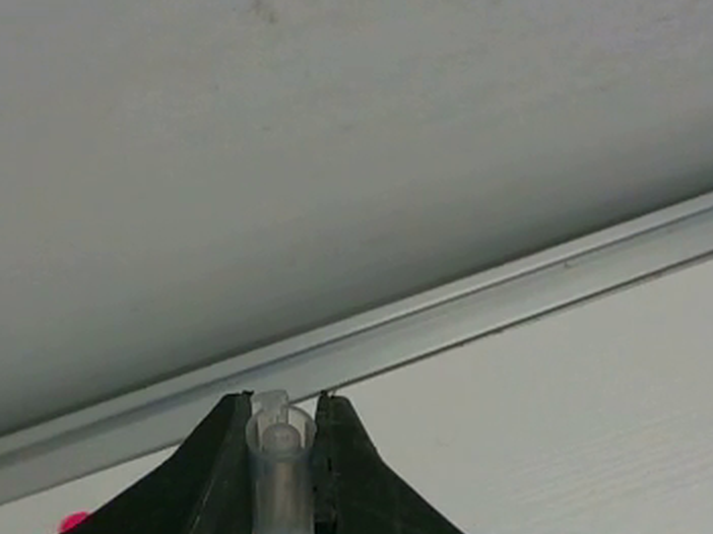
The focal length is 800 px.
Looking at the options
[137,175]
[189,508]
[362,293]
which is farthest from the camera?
[362,293]

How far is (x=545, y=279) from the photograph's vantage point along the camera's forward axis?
19.98 inches

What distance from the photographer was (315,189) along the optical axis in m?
0.422

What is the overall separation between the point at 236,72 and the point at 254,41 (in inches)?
0.63

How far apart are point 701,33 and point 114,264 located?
33.6 cm

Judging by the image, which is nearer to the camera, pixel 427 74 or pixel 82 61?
pixel 82 61

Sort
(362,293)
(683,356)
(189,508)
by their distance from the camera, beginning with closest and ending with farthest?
(189,508) → (683,356) → (362,293)

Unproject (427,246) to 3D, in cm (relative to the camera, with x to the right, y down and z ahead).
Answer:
(4.4, -1.2, 50.1)

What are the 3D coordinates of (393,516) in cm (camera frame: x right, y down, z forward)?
(0.4, 2.8, 8.7)

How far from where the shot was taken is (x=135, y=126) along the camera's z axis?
1.127 ft

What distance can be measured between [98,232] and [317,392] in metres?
0.153

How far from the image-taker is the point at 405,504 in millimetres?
91

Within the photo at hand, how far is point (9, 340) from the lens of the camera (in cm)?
41.7

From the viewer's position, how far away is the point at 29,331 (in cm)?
41.9

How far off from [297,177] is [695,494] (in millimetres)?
261

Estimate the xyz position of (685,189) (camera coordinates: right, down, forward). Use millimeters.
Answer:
(225, -52, 561)

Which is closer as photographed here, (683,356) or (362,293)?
(683,356)

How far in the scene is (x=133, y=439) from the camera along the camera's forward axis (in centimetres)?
44.4

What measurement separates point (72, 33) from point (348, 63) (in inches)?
4.80

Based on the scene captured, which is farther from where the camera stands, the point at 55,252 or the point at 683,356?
the point at 683,356

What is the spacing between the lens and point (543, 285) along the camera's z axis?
0.503 meters

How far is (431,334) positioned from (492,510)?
11.5cm

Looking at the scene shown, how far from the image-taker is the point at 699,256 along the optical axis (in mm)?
508
